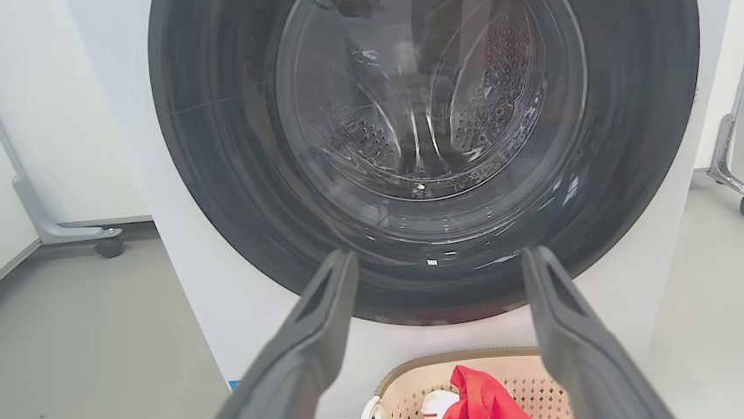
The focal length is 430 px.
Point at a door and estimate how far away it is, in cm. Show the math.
Position in the image: (224, 99)
Edge pixels: (155, 103), (682, 103)
Size in pixels = 682 − 155 = 527 px
True size ≈ 43.2 cm
Distance = focal length × true size / size in pixels = 430 × 43.2 / 527 = 35.2 cm
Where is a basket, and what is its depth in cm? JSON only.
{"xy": [397, 409], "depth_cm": 47.1}
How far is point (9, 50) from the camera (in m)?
0.790
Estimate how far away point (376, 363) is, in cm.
50.3
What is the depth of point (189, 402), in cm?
60.5
